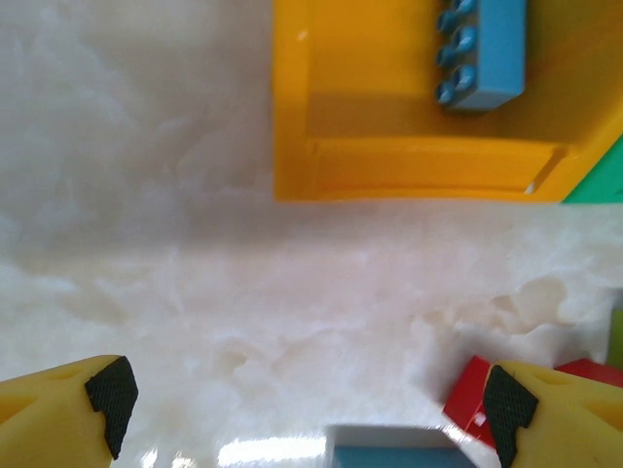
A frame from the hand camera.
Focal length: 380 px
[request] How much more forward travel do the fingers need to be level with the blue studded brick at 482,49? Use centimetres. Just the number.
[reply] 10.0
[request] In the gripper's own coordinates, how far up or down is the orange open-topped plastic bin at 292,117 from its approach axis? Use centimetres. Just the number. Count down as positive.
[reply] -5.4
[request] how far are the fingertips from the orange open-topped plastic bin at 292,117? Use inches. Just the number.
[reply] 2.9
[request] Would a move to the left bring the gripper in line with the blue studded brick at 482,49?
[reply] no
